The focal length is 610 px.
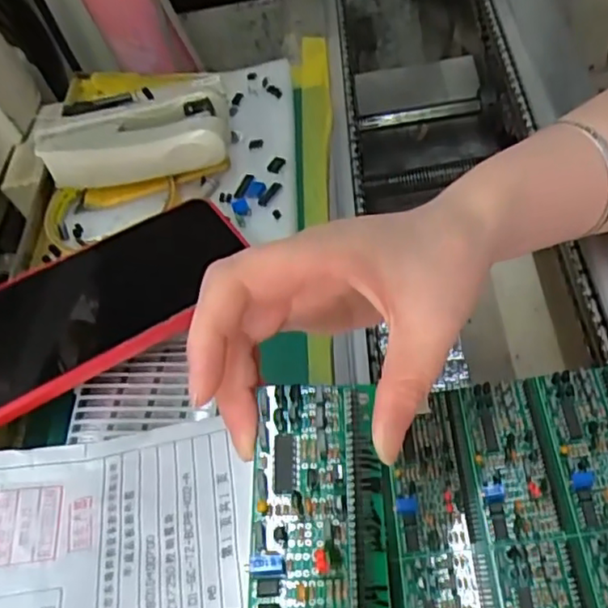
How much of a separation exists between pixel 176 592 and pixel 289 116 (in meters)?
0.314

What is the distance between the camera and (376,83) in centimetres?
65.8

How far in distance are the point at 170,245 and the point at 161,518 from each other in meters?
0.199

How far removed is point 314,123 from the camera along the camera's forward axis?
45.0 centimetres

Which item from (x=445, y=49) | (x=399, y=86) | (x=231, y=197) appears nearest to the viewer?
(x=231, y=197)

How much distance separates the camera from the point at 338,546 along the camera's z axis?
0.181 m

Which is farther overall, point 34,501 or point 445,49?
point 445,49

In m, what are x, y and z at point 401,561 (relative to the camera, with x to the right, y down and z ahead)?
(0.044, 0.117, 0.259)

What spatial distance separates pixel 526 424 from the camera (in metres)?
0.284

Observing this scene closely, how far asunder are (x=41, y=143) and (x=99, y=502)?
23.4 cm

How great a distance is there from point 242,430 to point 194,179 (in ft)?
0.848

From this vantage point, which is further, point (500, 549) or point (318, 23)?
point (318, 23)

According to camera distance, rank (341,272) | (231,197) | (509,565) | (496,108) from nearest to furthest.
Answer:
1. (341,272)
2. (509,565)
3. (231,197)
4. (496,108)

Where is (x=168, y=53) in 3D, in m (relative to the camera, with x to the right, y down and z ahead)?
(-0.114, -0.217, 0.585)

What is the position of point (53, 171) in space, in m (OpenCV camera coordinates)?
(-0.150, -0.078, 0.411)

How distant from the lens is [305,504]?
189mm

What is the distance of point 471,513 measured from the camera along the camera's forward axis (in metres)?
0.266

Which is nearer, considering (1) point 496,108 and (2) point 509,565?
(2) point 509,565

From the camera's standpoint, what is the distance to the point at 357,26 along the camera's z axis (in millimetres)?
656

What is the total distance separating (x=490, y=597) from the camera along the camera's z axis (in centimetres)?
24.1

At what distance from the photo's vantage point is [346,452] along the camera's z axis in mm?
198

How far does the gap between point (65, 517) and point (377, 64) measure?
0.650m

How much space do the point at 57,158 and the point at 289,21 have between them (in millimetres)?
233
